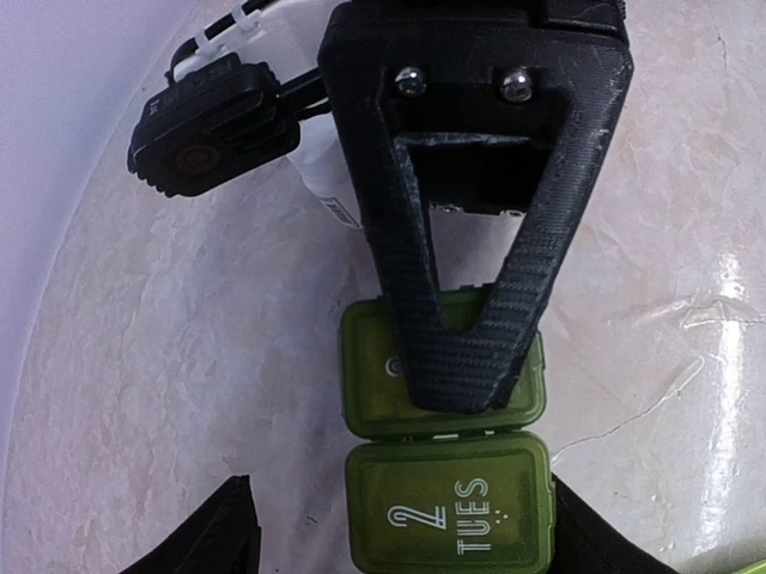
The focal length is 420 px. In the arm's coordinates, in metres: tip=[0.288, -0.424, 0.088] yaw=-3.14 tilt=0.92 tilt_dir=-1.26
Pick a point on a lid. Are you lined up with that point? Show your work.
Lid: at (461, 507)
Going straight down, the gripper lands at: (389, 496)
Offset right in the image ≈ 0.021 m
Offset up in the image ≈ -0.001 m
Image right, in the arm's axes = (cos(yaw), sin(yaw)) = (cos(-3.14), sin(-3.14)) = (-1.000, -0.002)
Image up, in the arm's axes = (-sin(yaw), cos(yaw)) = (0.002, -1.000)
Move = offset right × image right + offset up × image up = 0.021 × (-1.000, -0.002) + (-0.001) × (0.002, -1.000) = (-0.021, 0.001) m
Goal = tip + move = (0.288, -0.424) + (-0.021, 0.001) = (0.267, -0.423) m
Length of the move = √((-0.021)² + 0.001²) = 0.021 m
Lined up (within 0.02 m)? 0.021 ≥ 0.02, so no
